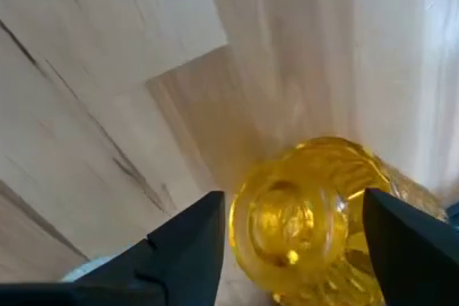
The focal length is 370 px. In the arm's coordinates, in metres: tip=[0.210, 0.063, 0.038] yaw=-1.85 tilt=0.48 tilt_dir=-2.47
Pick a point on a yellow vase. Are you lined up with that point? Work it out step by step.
Yellow vase: pixel (297, 243)
Going straight down, the gripper lands at: (237, 116)
Offset right in the image: about 0.006 m
Offset up in the image: about -0.027 m
Image right, in the arm's axes = (cos(yaw), sin(yaw)) = (cos(-1.85), sin(-1.85)) = (-0.276, -0.961)
Image up, in the arm's axes = (-sin(yaw), cos(yaw)) = (0.961, -0.276)
Move = offset right * image right + offset up * image up = 0.006 * (-0.276, -0.961) + (-0.027) * (0.961, -0.276) = (-0.028, 0.002) m
Goal = tip + move = (0.210, 0.063) + (-0.028, 0.002) = (0.182, 0.065) m
Length of the move = sqrt((-0.028)^2 + 0.002^2) = 0.028 m
Lined up (within 0.02 m)? 0.028 >= 0.02, so no
